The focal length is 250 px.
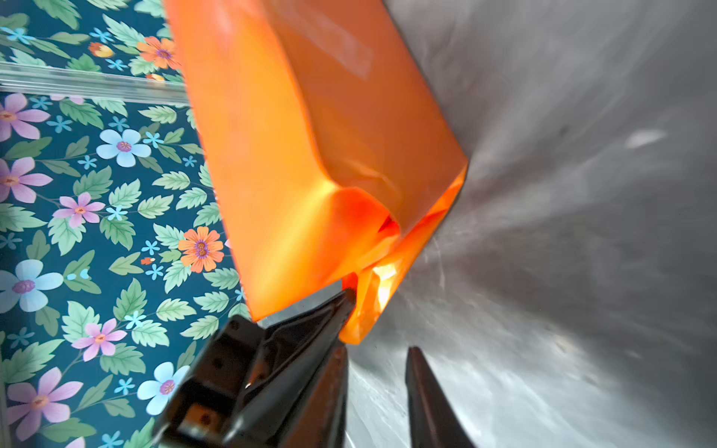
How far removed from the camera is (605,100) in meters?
0.07

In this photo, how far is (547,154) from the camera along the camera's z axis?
84 millimetres

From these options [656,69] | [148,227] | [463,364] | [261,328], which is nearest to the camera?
[656,69]

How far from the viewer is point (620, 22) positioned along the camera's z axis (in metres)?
0.07

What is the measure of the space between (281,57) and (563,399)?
0.479 feet

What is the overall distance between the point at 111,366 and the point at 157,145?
448 millimetres

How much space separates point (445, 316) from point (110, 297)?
0.69 meters

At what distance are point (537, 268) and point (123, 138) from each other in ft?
2.68

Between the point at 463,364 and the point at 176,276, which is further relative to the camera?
the point at 176,276

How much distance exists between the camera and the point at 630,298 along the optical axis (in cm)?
7.4

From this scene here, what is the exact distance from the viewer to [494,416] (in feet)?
0.38

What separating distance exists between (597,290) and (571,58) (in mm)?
68

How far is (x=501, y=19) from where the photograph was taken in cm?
8.8

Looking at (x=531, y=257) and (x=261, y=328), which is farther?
(x=261, y=328)

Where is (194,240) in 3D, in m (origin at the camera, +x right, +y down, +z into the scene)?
(-0.436, 0.055, 0.601)

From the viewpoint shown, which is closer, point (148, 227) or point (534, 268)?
point (534, 268)

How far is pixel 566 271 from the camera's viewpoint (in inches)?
3.36

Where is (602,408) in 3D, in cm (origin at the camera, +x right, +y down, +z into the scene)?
(7.6, 6.1, 8.3)

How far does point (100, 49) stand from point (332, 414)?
2.549 feet

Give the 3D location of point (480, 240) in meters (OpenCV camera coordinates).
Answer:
(0.046, 0.010, 0.108)

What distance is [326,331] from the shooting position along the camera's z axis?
0.15m

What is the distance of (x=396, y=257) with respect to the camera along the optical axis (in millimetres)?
122

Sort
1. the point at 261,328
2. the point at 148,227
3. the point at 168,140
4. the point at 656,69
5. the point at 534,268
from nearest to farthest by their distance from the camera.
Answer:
the point at 656,69
the point at 534,268
the point at 261,328
the point at 148,227
the point at 168,140
